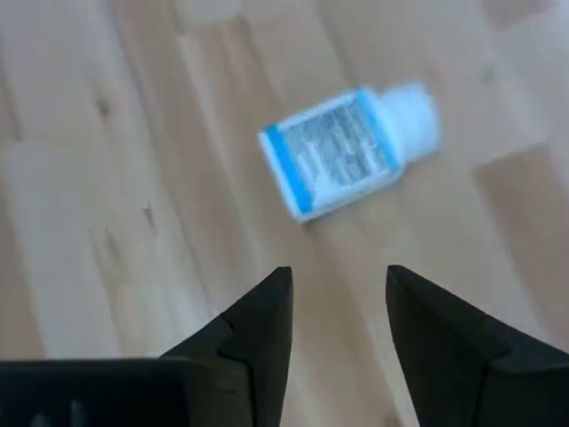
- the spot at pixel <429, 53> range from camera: 9.0 inches.
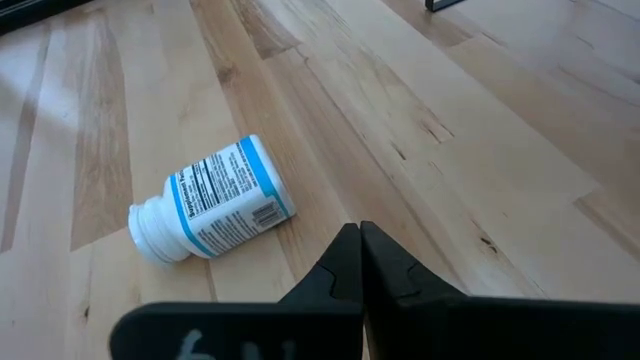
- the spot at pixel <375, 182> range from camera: 8.0 inches.
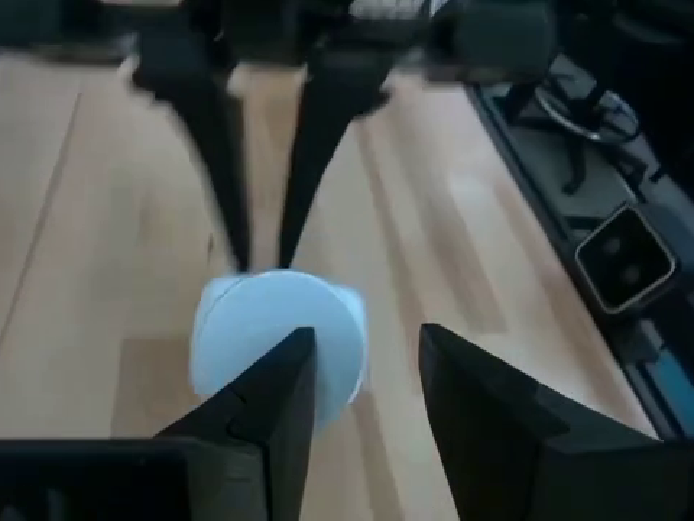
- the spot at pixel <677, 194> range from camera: 91.7 inches.
